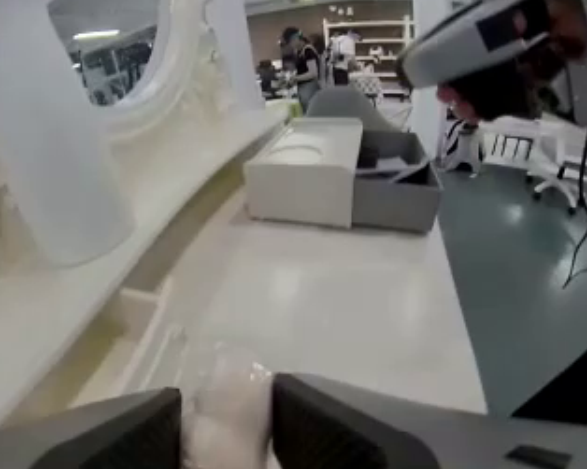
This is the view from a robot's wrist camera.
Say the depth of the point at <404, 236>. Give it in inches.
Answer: That's 14.1 in.
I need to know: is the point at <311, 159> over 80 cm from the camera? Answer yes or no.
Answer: no
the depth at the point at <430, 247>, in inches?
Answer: About 13.5 in from the camera.
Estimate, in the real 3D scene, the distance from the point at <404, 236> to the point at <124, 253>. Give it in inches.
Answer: 12.5 in
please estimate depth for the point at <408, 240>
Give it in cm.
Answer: Roughly 35.4 cm from the viewpoint.
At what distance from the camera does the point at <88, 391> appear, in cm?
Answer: I'd estimate 16.6 cm.
